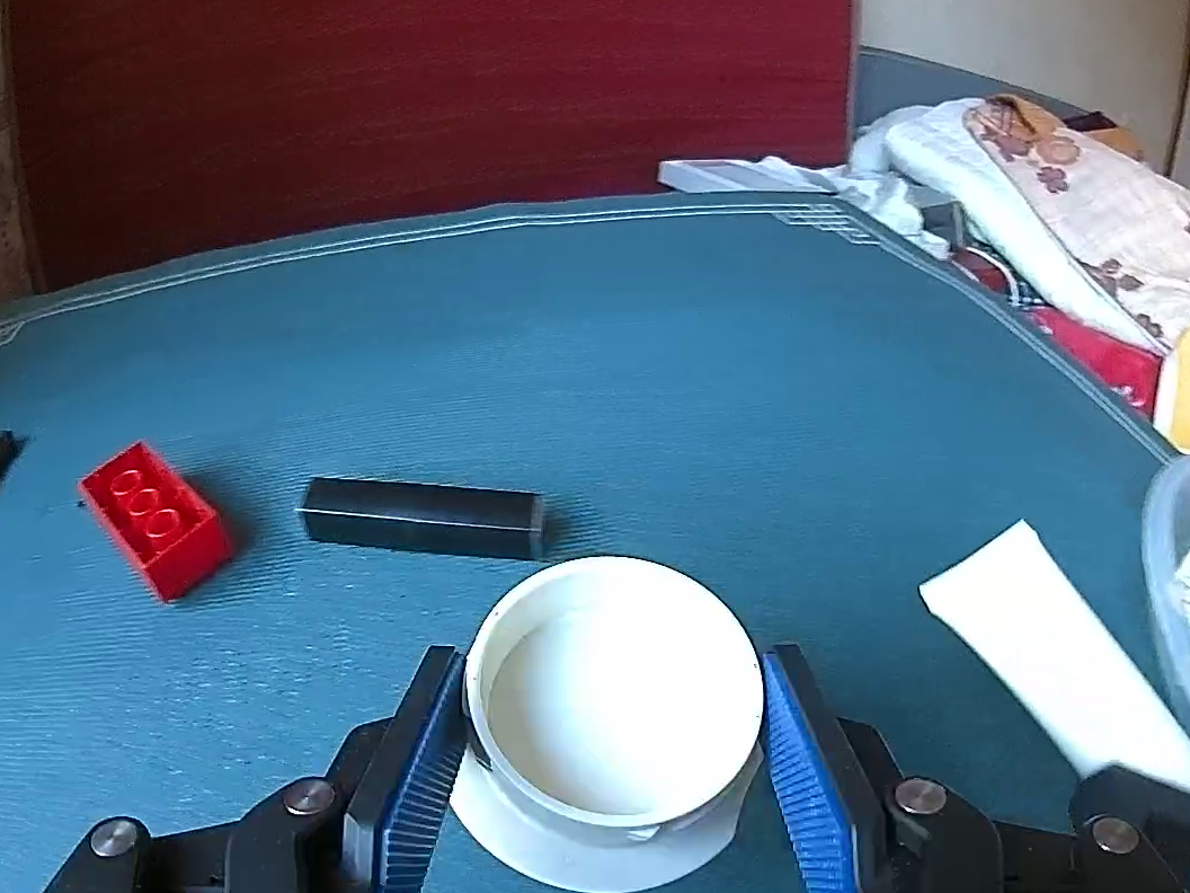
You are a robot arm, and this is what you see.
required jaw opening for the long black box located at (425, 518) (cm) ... 2
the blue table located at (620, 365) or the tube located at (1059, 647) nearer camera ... tube
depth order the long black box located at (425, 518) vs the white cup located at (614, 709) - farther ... long black box
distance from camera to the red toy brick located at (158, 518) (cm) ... 20
